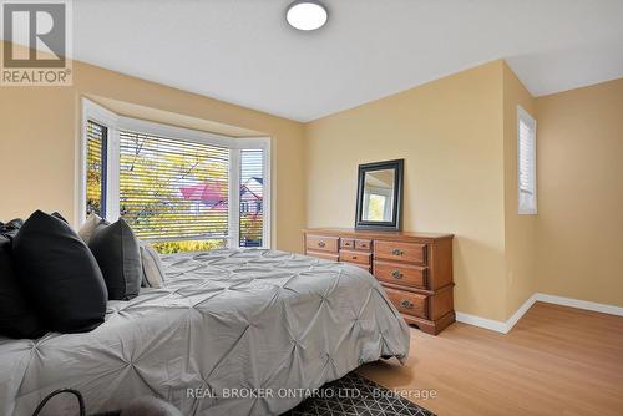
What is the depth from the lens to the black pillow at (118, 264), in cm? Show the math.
Edge pixels: (106, 225), (134, 298)
True size across the view ≈ 37.3 cm
Apparent size = √((134 − 106)² + (298 − 225)²) = 78 px
Focal length ≈ 300 px
Distance from the camera = focal length × true size / apparent size = 300 × 37.3 / 78 = 143.5 cm
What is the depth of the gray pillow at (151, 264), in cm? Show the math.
Edge pixels: (147, 243), (151, 287)
True size across the view ≈ 24.7 cm
Apparent size = √((151 − 147)² + (287 − 243)²) = 44 px
Distance from the camera = focal length × true size / apparent size = 300 × 24.7 / 44 = 168.4 cm
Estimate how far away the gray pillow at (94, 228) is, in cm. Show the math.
Edge pixels: (82, 240), (104, 219)
True size across the view ≈ 17.1 cm
Apparent size = √((104 − 82)² + (240 − 219)²) = 30 px
Distance from the camera = focal length × true size / apparent size = 300 × 17.1 / 30 = 171.0 cm
